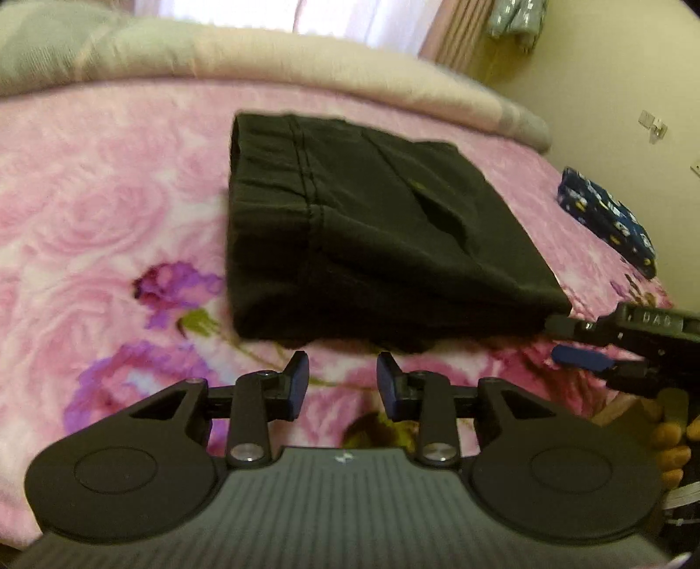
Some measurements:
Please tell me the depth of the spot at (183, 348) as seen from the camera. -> About 0.164 metres.
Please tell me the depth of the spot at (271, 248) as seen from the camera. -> About 0.161 metres.
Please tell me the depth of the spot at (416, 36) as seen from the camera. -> About 1.564 metres.
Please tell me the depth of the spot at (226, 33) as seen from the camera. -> About 0.570 metres.
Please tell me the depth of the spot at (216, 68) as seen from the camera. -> About 0.535 metres.
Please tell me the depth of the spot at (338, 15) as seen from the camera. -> About 1.404 metres.
